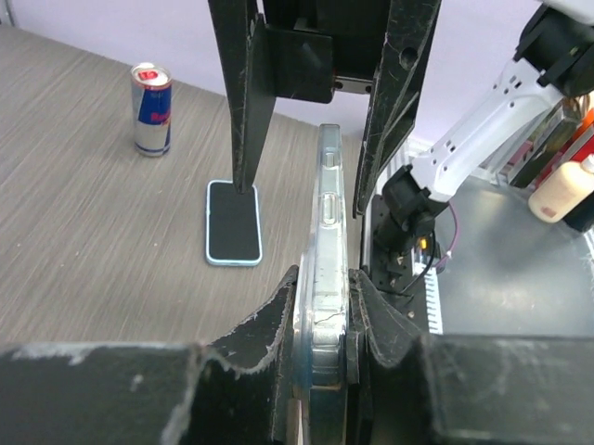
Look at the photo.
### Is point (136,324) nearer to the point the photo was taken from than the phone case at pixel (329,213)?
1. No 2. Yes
1. No

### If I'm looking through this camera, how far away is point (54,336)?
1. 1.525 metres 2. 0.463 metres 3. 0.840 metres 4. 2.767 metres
2. 0.463 metres

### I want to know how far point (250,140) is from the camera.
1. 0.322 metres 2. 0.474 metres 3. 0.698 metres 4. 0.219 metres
4. 0.219 metres

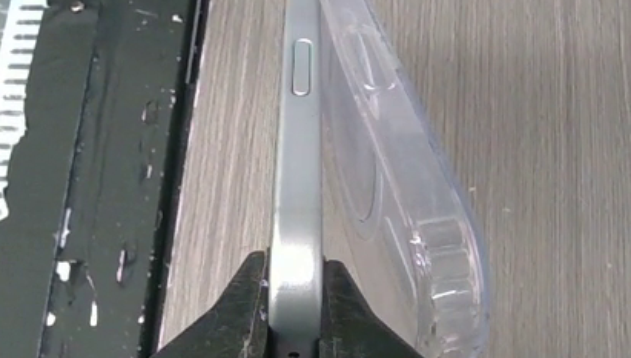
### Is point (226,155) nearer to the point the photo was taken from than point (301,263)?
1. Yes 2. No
2. No

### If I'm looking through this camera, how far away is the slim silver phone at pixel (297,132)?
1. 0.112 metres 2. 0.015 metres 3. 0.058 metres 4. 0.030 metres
1. 0.112 metres

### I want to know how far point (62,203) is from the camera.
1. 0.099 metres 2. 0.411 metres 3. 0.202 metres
2. 0.411 metres

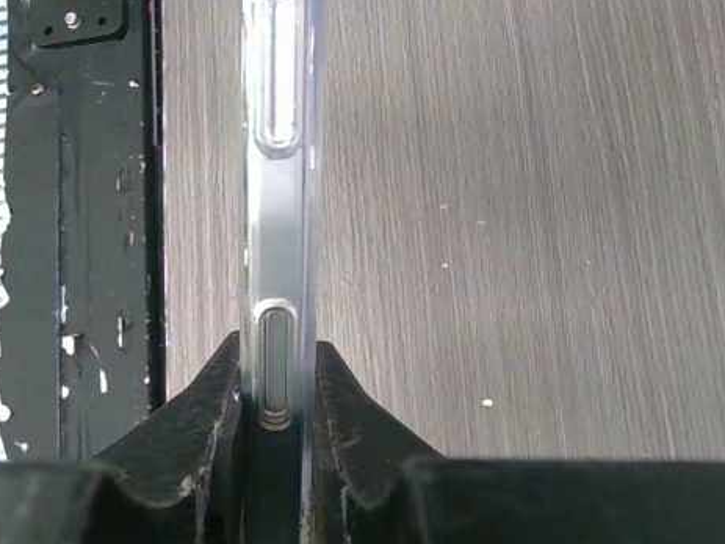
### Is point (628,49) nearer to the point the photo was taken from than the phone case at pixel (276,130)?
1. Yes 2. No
2. No

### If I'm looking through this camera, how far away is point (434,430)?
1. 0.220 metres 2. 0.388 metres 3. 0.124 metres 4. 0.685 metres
2. 0.388 metres

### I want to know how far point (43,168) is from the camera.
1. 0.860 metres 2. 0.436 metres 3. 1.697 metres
2. 0.436 metres

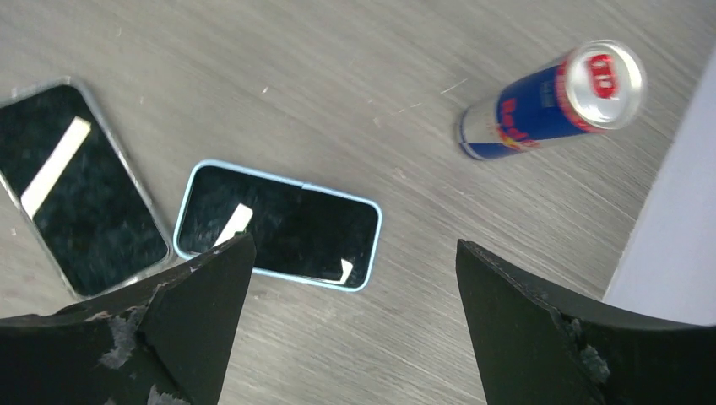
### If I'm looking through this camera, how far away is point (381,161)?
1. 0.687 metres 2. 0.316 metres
2. 0.316 metres

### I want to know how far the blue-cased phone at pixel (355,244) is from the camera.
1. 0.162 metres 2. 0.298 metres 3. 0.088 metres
2. 0.298 metres

